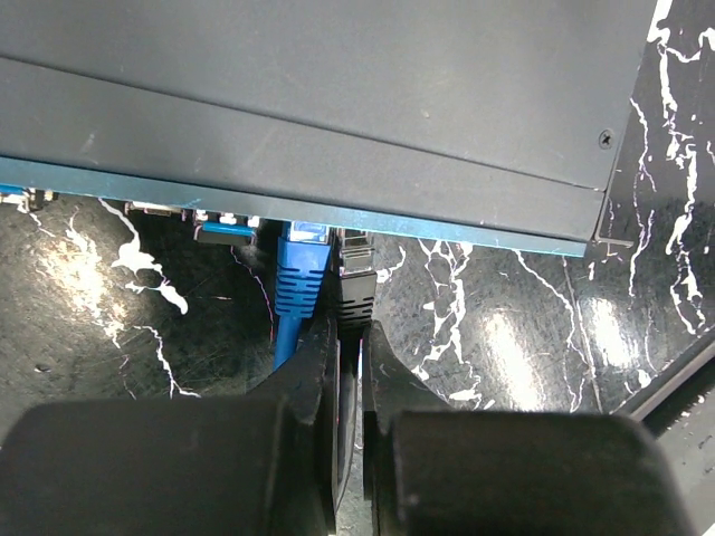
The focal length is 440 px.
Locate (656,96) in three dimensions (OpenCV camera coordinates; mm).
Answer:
(131, -77, 189)

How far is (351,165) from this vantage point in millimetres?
97

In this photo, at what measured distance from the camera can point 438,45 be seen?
98mm

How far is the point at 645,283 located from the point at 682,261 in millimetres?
29

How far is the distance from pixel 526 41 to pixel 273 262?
9.4 cm

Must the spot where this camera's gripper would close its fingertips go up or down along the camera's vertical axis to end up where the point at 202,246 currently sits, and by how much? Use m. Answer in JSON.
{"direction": "up", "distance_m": 0.027}

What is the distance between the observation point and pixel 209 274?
0.435 feet

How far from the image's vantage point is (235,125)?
85 mm

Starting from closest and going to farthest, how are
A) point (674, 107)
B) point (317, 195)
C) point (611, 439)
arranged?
point (611, 439), point (317, 195), point (674, 107)

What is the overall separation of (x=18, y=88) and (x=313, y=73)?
51 mm

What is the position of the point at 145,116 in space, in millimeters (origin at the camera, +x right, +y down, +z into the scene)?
(-39, -28, 79)

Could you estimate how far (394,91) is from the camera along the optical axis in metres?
0.096

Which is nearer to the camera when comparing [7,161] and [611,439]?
[611,439]

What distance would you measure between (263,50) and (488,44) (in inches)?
2.13

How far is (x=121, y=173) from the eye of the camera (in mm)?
80

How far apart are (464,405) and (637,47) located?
4.51 inches

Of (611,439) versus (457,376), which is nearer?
(611,439)

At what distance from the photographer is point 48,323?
119 mm

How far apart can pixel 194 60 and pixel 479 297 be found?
135mm

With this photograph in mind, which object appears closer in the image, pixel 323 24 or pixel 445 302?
pixel 323 24

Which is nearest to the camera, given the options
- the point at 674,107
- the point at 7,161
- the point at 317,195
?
the point at 7,161

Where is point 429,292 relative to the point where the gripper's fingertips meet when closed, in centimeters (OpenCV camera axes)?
(2.9, -1.2, 1.8)

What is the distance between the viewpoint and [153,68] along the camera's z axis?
0.254 ft

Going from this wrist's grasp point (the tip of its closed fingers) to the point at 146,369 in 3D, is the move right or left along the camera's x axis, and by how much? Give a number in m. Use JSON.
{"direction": "left", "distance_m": 0.063}

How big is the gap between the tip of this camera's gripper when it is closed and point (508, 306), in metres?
0.075

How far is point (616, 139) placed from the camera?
0.126 meters

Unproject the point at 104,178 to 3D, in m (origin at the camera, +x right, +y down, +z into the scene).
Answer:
(-0.047, -0.017, 0.079)
